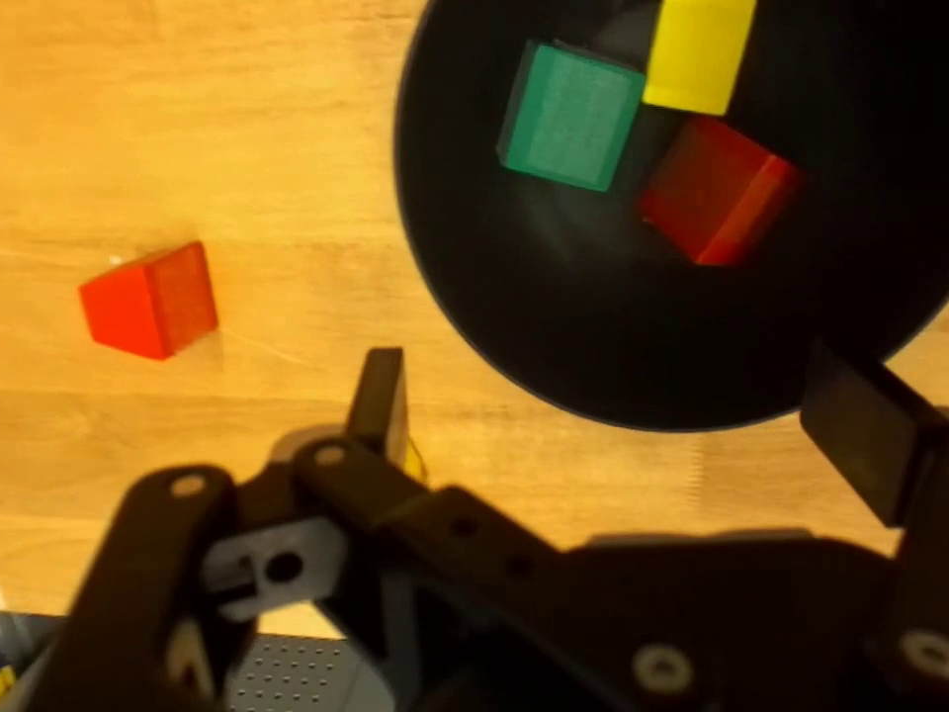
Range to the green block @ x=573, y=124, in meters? 0.241 meters
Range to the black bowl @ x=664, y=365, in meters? 0.253 meters
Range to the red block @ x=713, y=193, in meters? 0.247 meters
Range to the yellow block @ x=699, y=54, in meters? 0.229 meters
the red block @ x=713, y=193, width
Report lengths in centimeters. 4.4 centimeters
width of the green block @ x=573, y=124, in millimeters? 41 millimeters
